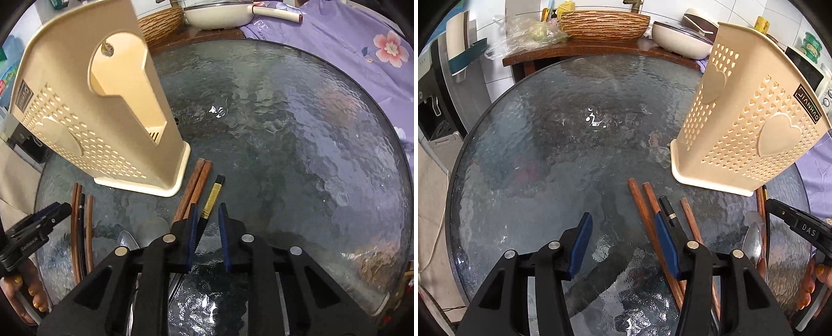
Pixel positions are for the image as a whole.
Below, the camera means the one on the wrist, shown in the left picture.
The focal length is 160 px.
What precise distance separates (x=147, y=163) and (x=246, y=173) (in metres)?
0.089

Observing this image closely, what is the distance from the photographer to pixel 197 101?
0.708ft

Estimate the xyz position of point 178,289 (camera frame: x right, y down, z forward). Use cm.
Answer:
(-2.4, 10.3, 10.4)

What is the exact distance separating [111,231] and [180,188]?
9.4cm

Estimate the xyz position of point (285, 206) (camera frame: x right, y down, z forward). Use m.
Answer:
(0.068, 0.034, 0.123)

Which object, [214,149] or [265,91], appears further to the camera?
[265,91]

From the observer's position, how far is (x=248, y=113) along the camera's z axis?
0.185 meters

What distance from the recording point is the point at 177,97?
0.232 meters

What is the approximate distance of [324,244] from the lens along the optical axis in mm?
97

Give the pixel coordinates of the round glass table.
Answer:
[284, 129]

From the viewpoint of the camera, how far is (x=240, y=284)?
0.099m

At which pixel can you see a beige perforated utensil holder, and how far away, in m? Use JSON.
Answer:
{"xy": [91, 116], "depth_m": 0.058}

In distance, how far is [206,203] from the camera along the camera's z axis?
0.444 ft

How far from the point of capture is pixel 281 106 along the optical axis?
18.2 centimetres

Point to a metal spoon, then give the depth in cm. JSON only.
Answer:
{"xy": [127, 240], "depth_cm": 13.2}

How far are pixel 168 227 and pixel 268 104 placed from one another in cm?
18.7

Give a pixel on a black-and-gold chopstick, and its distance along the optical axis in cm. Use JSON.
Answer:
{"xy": [213, 194], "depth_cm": 13.7}

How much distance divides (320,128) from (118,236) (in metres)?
0.259

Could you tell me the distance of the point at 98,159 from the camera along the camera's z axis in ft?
0.348

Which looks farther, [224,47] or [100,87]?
[224,47]

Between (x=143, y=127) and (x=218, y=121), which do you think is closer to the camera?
(x=143, y=127)
